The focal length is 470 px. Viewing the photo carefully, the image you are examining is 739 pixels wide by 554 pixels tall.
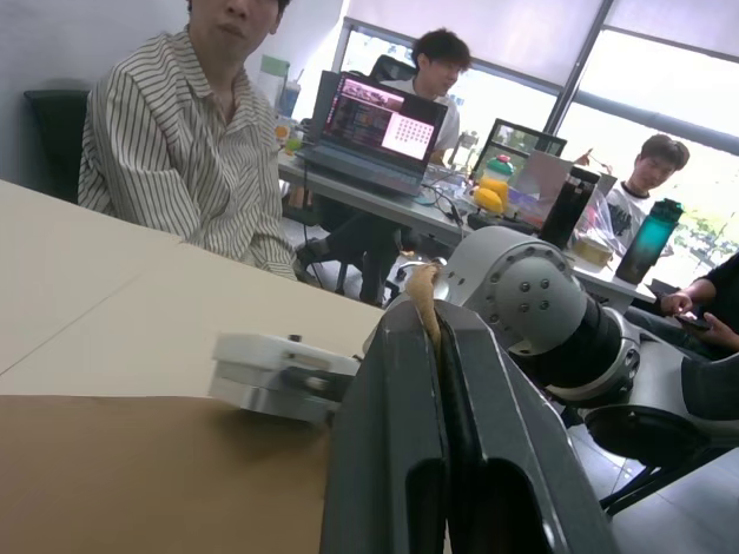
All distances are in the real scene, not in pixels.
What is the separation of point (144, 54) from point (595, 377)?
0.854 m

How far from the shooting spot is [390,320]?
81mm

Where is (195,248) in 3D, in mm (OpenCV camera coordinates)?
(-247, -41, 659)

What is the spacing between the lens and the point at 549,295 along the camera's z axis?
0.780 feet

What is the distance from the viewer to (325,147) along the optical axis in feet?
4.471

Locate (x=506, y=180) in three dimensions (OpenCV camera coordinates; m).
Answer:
(0.428, -0.301, 1.461)

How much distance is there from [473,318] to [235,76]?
972 mm

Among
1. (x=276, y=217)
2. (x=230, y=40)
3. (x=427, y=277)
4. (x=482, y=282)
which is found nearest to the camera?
(x=427, y=277)

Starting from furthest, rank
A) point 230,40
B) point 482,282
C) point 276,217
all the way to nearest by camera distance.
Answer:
point 276,217 > point 230,40 > point 482,282

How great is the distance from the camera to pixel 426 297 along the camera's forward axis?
86 millimetres

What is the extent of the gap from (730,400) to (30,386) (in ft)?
1.563

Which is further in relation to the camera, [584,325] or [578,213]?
[578,213]

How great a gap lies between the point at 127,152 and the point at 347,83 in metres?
0.752

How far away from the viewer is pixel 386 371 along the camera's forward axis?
68 millimetres

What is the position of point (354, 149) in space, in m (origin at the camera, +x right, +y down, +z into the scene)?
(-0.046, -0.376, 1.374)

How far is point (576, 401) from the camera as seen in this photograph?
0.285m

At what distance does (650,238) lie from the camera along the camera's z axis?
45.44 inches

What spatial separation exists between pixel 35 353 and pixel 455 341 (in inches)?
17.05

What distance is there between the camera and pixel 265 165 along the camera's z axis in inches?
40.31

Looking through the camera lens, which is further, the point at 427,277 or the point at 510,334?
the point at 510,334

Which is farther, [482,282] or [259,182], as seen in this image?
[259,182]

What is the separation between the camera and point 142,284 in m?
0.523

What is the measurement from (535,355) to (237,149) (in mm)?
825
